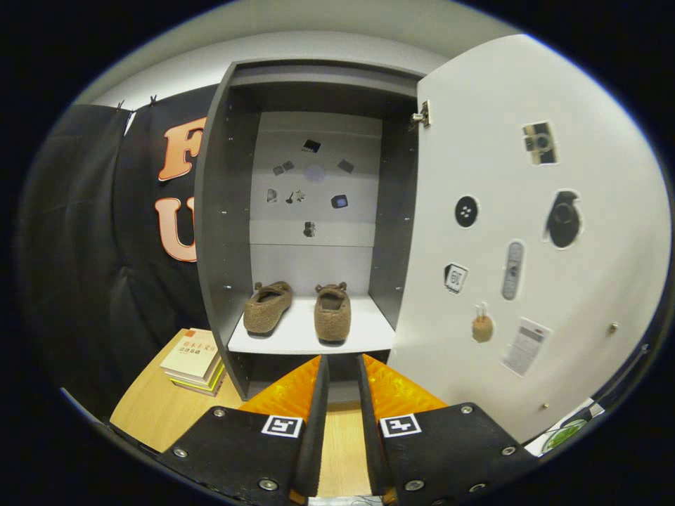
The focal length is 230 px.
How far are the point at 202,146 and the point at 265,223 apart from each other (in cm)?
33.8

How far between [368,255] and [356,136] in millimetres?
392

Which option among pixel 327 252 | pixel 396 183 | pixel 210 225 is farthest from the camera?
pixel 327 252

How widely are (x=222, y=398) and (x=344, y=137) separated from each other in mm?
917

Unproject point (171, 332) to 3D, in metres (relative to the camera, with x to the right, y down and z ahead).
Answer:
(-0.743, 0.395, 0.767)

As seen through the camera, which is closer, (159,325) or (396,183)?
(396,183)

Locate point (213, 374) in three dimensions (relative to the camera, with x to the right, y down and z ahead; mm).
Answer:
(-350, 385, 487)

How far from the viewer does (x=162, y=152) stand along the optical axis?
572mm

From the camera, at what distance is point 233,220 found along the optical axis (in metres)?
0.441

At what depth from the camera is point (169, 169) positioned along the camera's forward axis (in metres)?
0.598

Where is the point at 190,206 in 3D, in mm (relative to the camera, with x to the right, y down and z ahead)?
(-494, -186, 651)

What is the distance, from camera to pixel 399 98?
359 mm

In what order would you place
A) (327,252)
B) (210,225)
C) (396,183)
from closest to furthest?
(210,225)
(396,183)
(327,252)

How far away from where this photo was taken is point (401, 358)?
340mm

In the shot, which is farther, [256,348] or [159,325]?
[159,325]

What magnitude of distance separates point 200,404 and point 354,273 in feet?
2.123

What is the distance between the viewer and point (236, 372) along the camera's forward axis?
0.384 meters

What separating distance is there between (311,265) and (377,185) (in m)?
0.314

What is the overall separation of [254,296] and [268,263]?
0.193 m

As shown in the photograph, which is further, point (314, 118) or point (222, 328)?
point (314, 118)

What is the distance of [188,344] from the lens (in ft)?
1.822

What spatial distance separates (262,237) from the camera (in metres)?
0.598

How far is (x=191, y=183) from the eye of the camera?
629 mm
